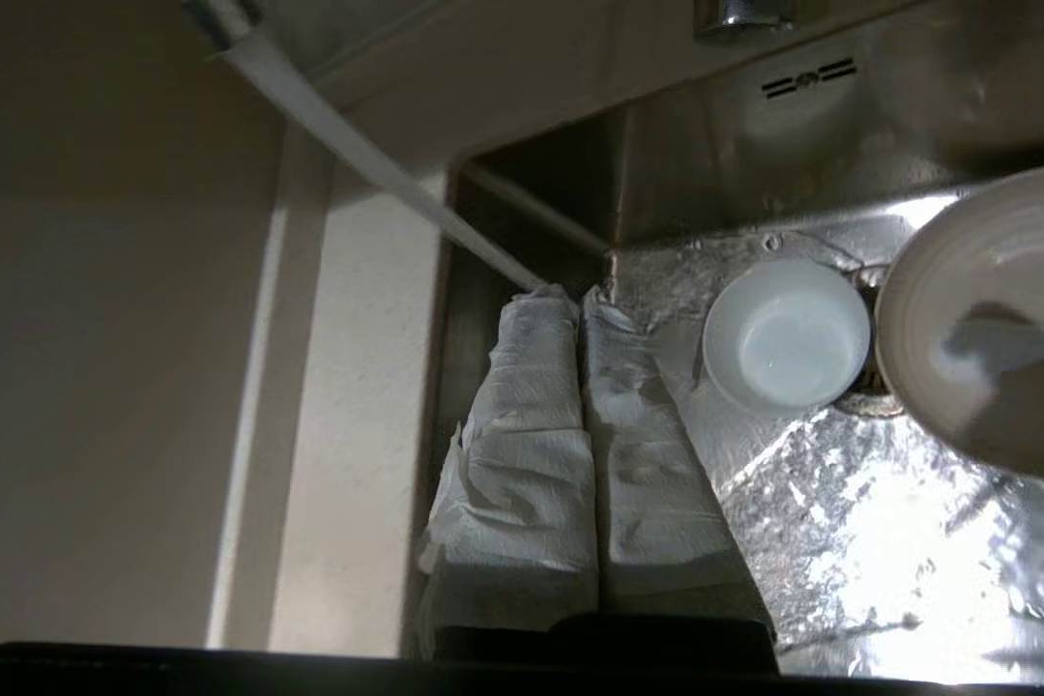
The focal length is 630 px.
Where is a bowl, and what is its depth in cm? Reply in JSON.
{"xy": [786, 334], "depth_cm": 46.3}
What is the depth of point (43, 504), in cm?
40.2
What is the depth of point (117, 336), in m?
0.439
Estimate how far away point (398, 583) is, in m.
0.408
